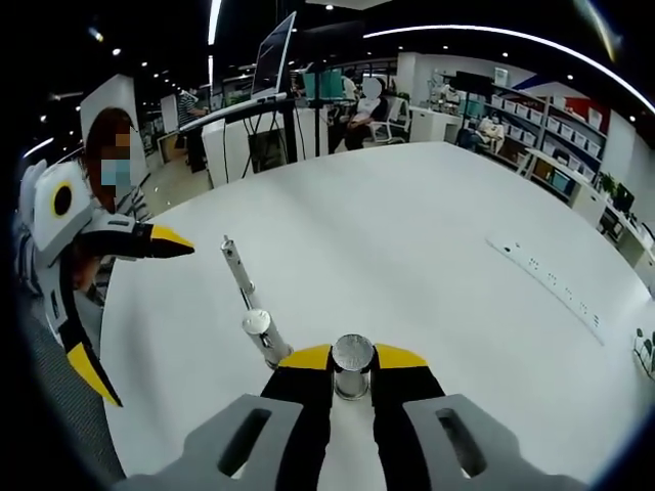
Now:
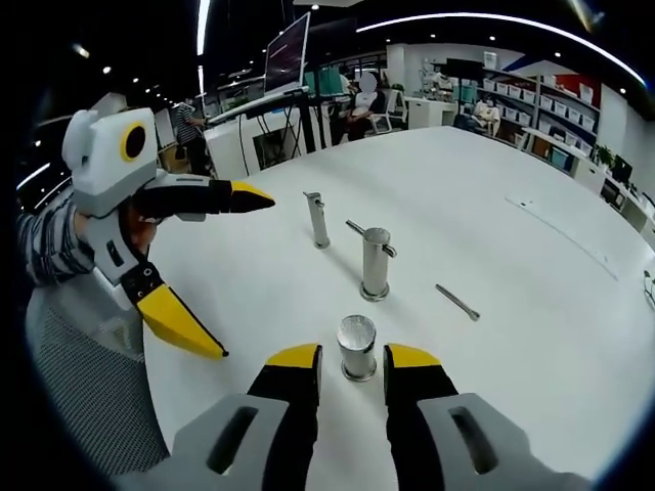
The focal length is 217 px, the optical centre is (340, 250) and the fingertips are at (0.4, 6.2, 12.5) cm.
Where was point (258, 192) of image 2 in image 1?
[175, 239]
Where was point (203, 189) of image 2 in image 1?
[127, 235]
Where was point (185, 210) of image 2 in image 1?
[115, 252]
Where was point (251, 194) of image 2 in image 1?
[168, 242]
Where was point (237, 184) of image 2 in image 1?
[159, 229]
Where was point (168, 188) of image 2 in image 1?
[99, 232]
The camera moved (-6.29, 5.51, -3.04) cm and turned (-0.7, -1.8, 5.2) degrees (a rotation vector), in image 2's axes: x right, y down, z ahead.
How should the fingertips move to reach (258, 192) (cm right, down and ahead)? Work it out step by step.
In image 1: (175, 239)
Lens distortion: too large to triangulate
Estimated depth: about 19.5 cm
Right of the camera: about -7.9 cm
Down from the camera: about -5.6 cm
From the fingertips = (right, down, depth) - fingertips = (-7.9, -5.6, 19.5) - (0.4, 6.2, 12.5) = (-8.3, -11.8, 7.0) cm
If I closed now, would that point be between the fingertips? no
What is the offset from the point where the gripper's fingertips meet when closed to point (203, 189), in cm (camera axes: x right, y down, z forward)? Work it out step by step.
In image 1: (127, 235)
Lens distortion: too large to triangulate
Estimated depth: about 16.1 cm
Right of the camera: about -12.3 cm
Down from the camera: about -5.4 cm
From the fingertips = (right, down, depth) - fingertips = (-12.3, -5.4, 16.1) - (0.4, 6.2, 12.5) = (-12.7, -11.6, 3.6) cm
If I closed now, would that point be between the fingertips? no
